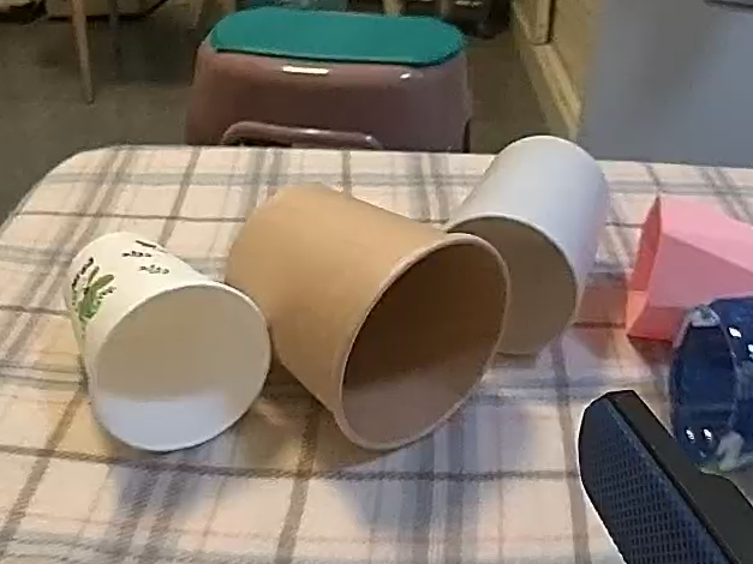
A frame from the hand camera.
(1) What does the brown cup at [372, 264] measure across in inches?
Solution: 2.9 inches
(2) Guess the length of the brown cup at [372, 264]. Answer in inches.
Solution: 4.5 inches
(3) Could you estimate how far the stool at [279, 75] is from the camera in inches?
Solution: 32.3 inches
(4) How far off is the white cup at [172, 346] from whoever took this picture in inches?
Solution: 10.5 inches
